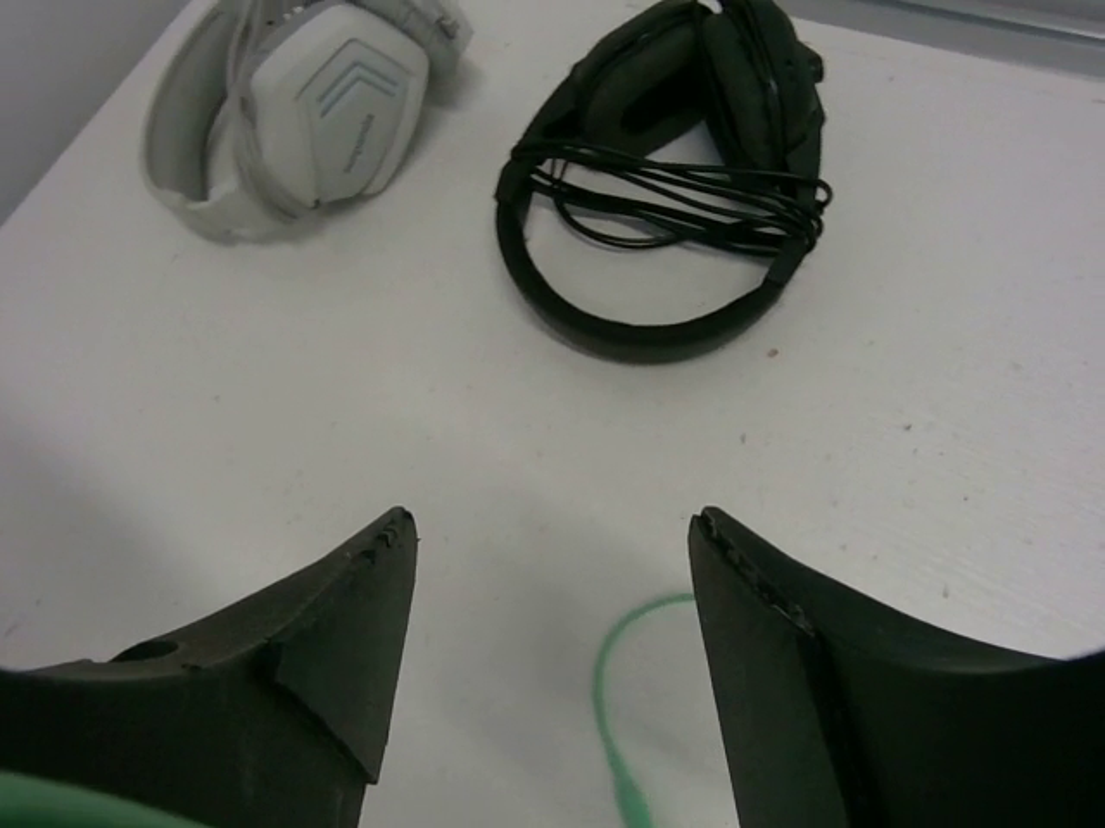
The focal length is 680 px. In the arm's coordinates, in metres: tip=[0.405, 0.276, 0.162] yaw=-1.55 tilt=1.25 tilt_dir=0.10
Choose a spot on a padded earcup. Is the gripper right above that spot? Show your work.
Padded earcup: at (738, 81)
Where the gripper would land: (650, 615)
Error right in the picture ≈ 0.064 m
Error up in the picture ≈ 0.224 m
Picture right, in the arm's axes = (cos(yaw), sin(yaw)) = (cos(-1.55), sin(-1.55)) = (0.021, -1.000)
Picture up, in the arm's axes = (-sin(yaw), cos(yaw)) = (1.000, 0.021)
Move = error right · picture right + error up · picture up = 0.064 · (0.021, -1.000) + 0.224 · (1.000, 0.021) = (0.225, -0.059) m
New position = tip + move = (0.405, 0.276) + (0.225, -0.059) = (0.630, 0.217) m
Distance to move = √(0.225² + (-0.059)²) = 0.233 m
Lined up (within 0.02 m)? 0.233 ≥ 0.02, so no
